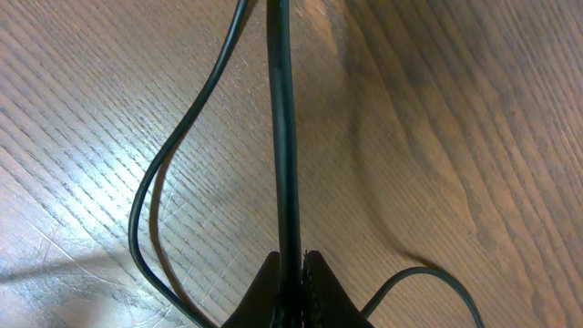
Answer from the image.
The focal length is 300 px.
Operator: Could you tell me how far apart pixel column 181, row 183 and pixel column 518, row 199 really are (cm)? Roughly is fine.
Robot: ~23 cm
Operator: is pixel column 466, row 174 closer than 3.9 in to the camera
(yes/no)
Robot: No
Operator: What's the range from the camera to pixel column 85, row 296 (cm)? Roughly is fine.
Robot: ~17 cm
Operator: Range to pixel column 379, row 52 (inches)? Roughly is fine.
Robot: ~7 in
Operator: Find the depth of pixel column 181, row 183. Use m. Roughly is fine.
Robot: ~0.17 m
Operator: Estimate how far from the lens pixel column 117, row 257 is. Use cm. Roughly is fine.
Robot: ~17 cm
